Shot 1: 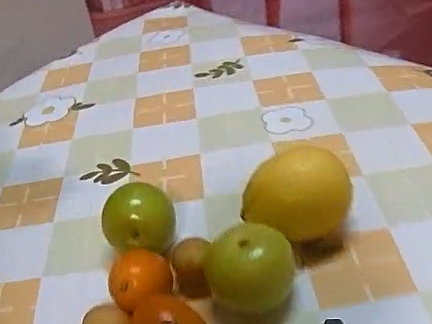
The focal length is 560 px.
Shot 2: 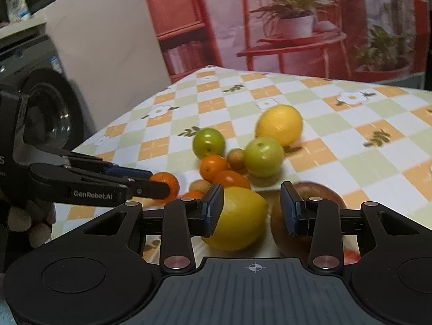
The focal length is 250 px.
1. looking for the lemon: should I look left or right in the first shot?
right
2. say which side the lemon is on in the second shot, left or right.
right
